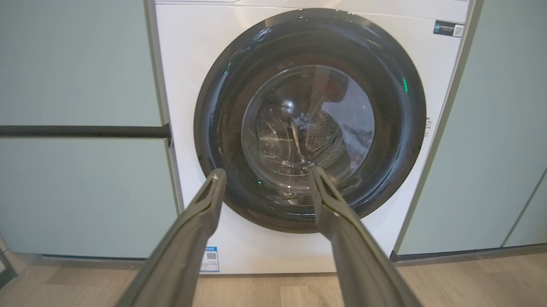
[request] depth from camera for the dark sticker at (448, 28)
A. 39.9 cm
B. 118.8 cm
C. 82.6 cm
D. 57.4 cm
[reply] A
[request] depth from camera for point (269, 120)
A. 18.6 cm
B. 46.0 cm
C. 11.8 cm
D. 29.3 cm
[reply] B
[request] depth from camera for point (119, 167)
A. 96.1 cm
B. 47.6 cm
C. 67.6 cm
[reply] B
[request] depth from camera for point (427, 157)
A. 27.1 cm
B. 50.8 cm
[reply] B
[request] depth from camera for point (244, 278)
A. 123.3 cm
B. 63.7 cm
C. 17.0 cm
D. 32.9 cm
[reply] B
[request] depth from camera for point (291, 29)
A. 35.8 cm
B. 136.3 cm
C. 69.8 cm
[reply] A
